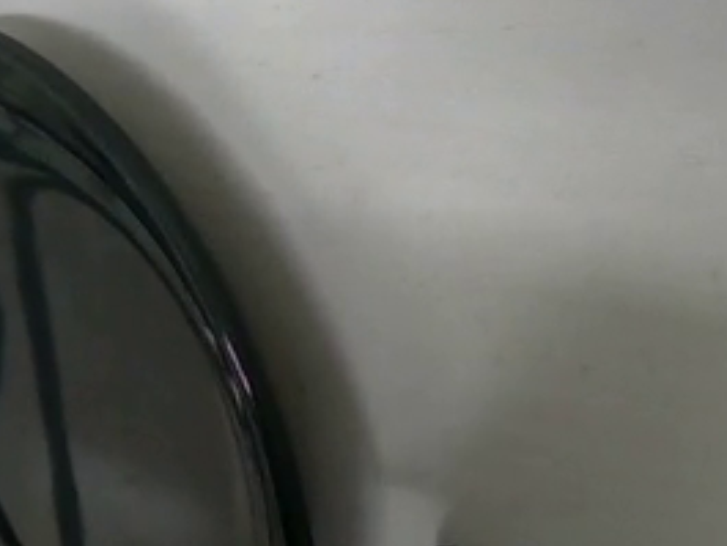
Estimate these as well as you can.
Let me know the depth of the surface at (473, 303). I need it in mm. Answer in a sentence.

In camera coordinates, the surface at (473, 303) has a depth of 132 millimetres.

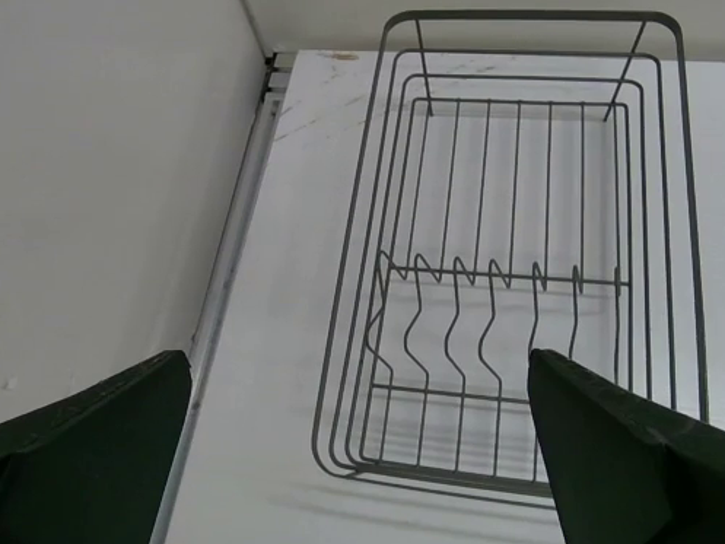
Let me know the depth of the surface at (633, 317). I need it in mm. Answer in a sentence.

In camera coordinates, the surface at (633, 317) has a depth of 485 millimetres.

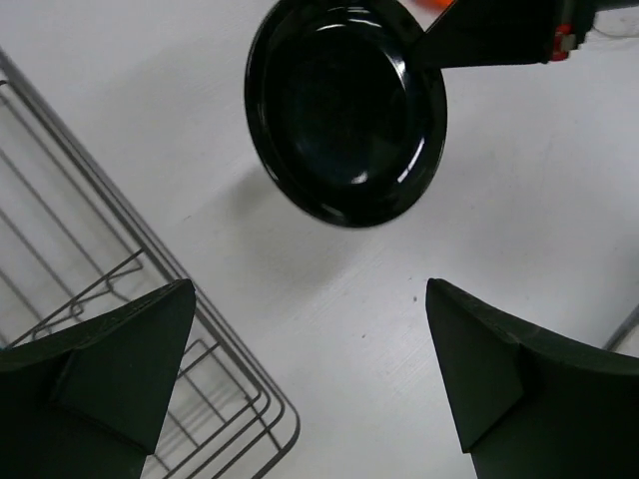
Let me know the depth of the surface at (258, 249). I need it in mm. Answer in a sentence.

In camera coordinates, the surface at (258, 249) has a depth of 393 millimetres.

